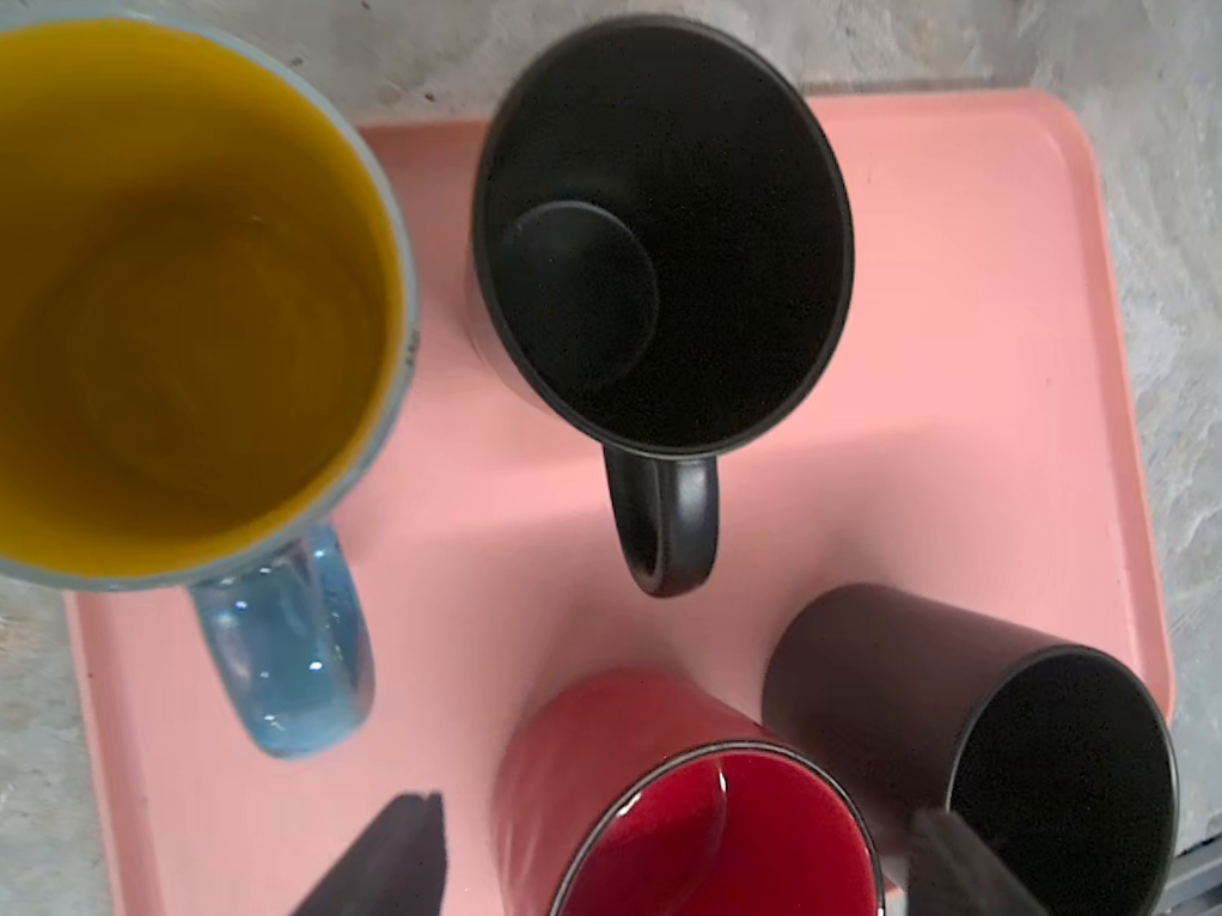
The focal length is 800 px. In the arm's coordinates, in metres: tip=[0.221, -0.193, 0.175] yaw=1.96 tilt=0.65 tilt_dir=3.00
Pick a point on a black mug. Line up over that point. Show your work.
Black mug: pixel (659, 196)
Going straight down, the gripper lands at: (467, 594)
Offset right in the image ~ 0.052 m
Offset up in the image ~ 0.115 m
Image right, in the arm's axes = (cos(yaw), sin(yaw)) = (cos(1.96), sin(1.96)) = (-0.379, 0.925)
Image up, in the arm's axes = (-sin(yaw), cos(yaw)) = (-0.925, -0.379)
Move = offset right * image right + offset up * image up = 0.052 * (-0.379, 0.925) + 0.115 * (-0.925, -0.379) = (-0.126, 0.005) m
New position = tip + move = (0.221, -0.193) + (-0.126, 0.005) = (0.095, -0.188) m
Distance to move = sqrt((-0.126)**2 + 0.005**2) = 0.126 m
Already lined up (within 0.02 m)? 0.126 >= 0.02, so no
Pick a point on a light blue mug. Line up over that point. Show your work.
Light blue mug: pixel (109, 266)
Going straight down, the gripper lands at: (467, 594)
Offset right in the image ~ -0.096 m
Offset up in the image ~ 0.088 m
Image right, in the arm's axes = (cos(yaw), sin(yaw)) = (cos(1.96), sin(1.96)) = (-0.379, 0.925)
Image up, in the arm's axes = (-sin(yaw), cos(yaw)) = (-0.925, -0.379)
Move = offset right * image right + offset up * image up = -0.096 * (-0.379, 0.925) + 0.088 * (-0.925, -0.379) = (-0.045, -0.122) m
New position = tip + move = (0.221, -0.193) + (-0.045, -0.122) = (0.176, -0.315) m
Distance to move = sqrt((-0.045)**2 + (-0.122)**2) = 0.130 m
Already lined up (within 0.02 m)? 0.130 >= 0.02, so no
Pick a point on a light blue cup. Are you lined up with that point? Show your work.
Light blue cup: pixel (276, 600)
Going straight down, the gripper lands at: (467, 594)
Offset right in the image ~ -0.047 m
Offset up in the image ~ 0.018 m
Image right, in the arm's axes = (cos(yaw), sin(yaw)) = (cos(1.96), sin(1.96)) = (-0.379, 0.925)
Image up, in the arm's axes = (-sin(yaw), cos(yaw)) = (-0.925, -0.379)
Move = offset right * image right + offset up * image up = -0.047 * (-0.379, 0.925) + 0.018 * (-0.925, -0.379) = (0.001, -0.050) m
New position = tip + move = (0.221, -0.193) + (0.001, -0.050) = (0.222, -0.243) m
Distance to move = sqrt(0.001**2 + (-0.050)**2) = 0.050 m
Lined up (within 0.02 m)? 0.050 >= 0.02, so no
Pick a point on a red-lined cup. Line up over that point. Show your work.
Red-lined cup: pixel (683, 849)
Going straight down, the gripper lands at: (467, 594)
Offset right in the image ~ 0.071 m
Offset up in the image ~ -0.082 m
Image right, in the arm's axes = (cos(yaw), sin(yaw)) = (cos(1.96), sin(1.96)) = (-0.379, 0.925)
Image up, in the arm's axes = (-sin(yaw), cos(yaw)) = (-0.925, -0.379)
Move = offset right * image right + offset up * image up = 0.071 * (-0.379, 0.925) + (-0.082) * (-0.925, -0.379) = (0.049, 0.097) m
New position = tip + move = (0.221, -0.193) + (0.049, 0.097) = (0.270, -0.096) m
Distance to move = sqrt(0.049**2 + 0.097**2) = 0.109 m
Already lined up (within 0.02 m)? 0.109 >= 0.02, so no
